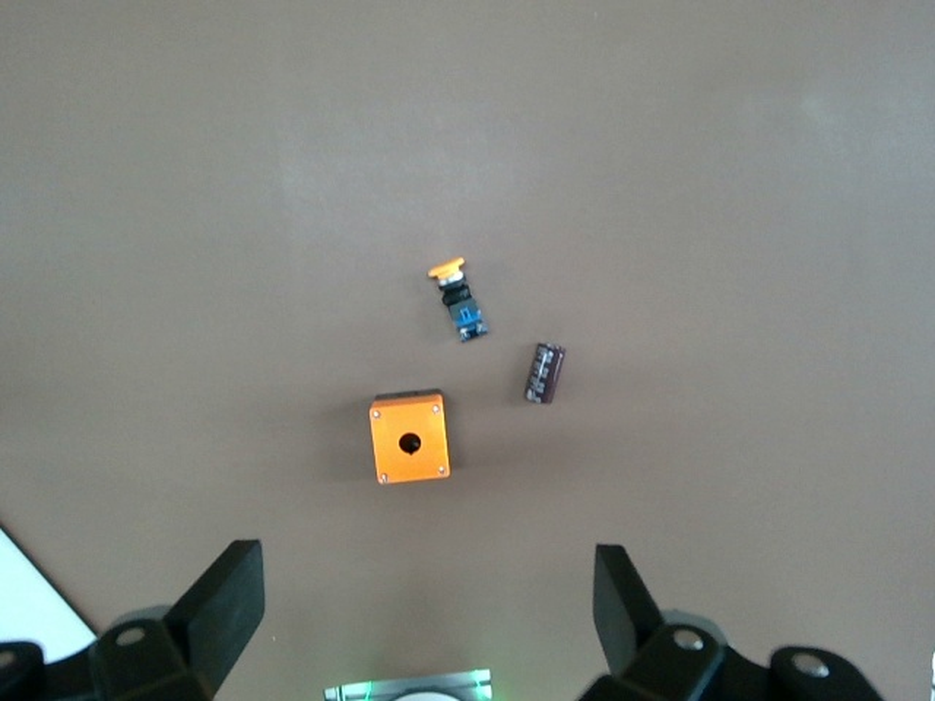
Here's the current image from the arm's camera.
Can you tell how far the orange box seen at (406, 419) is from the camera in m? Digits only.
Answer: 0.554
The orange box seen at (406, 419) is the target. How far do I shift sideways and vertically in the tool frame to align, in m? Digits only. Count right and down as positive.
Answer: [-0.048, 0.051]
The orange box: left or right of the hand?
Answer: left
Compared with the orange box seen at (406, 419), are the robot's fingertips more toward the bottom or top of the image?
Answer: bottom
